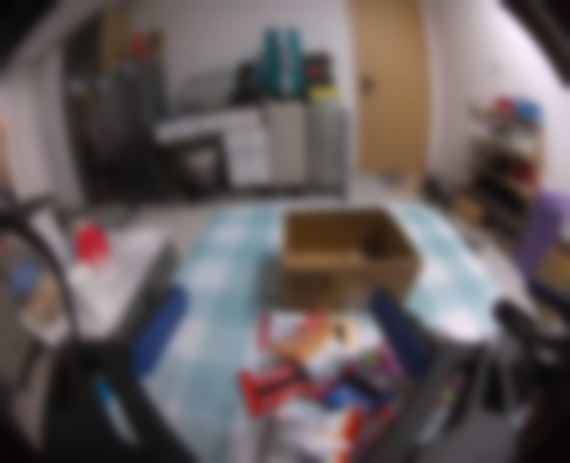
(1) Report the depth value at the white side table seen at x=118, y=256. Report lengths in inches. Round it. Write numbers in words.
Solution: Twenty-four inches
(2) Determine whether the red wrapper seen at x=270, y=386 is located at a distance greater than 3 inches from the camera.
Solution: Yep
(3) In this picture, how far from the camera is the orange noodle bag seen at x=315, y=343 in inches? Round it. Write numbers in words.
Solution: Eight inches
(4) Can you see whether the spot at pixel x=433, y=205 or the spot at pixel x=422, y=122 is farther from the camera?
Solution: The spot at pixel x=422, y=122
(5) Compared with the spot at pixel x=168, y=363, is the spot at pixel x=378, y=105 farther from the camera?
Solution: Yep
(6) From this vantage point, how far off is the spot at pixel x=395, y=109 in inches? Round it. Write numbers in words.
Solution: Seventy-three inches
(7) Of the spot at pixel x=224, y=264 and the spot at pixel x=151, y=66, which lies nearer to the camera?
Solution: The spot at pixel x=224, y=264
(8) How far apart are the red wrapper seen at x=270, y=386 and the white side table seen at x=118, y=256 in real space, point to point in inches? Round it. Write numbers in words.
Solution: Twenty-eight inches
